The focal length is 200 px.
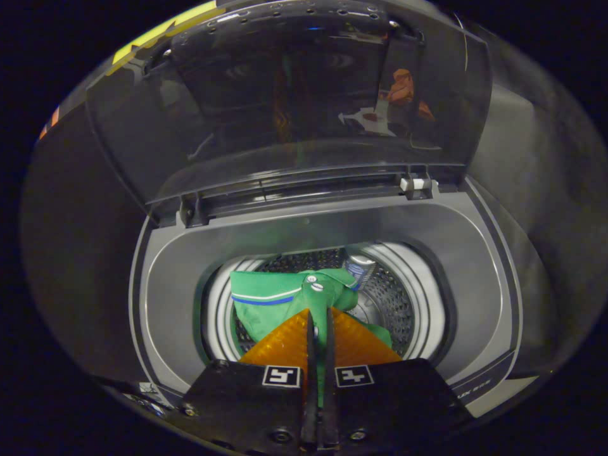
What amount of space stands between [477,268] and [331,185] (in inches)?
6.74

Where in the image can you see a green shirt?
[273,297]

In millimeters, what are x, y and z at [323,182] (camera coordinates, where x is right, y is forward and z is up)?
(18, 188, 49)

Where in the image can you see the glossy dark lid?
[292,114]

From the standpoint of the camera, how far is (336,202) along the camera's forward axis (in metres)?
0.180

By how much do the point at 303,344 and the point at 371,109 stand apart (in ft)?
0.656

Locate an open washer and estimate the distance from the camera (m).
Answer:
[178, 278], 0.181 m

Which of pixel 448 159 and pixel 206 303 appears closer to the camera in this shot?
pixel 448 159

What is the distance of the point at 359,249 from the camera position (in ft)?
0.710

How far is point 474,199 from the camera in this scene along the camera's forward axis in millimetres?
153

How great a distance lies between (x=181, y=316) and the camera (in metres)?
0.171

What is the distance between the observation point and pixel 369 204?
0.174 m

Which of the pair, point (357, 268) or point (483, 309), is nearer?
point (483, 309)

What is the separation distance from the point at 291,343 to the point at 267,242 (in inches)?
4.76

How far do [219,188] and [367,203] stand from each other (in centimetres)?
14.1

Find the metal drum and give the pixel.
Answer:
(393,304)

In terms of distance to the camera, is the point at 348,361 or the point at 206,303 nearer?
the point at 348,361

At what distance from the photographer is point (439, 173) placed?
0.179m

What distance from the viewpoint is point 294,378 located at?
57 millimetres

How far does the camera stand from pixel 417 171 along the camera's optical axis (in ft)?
0.586

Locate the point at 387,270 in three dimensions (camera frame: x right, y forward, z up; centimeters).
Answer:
(9.4, 21.2, -5.5)
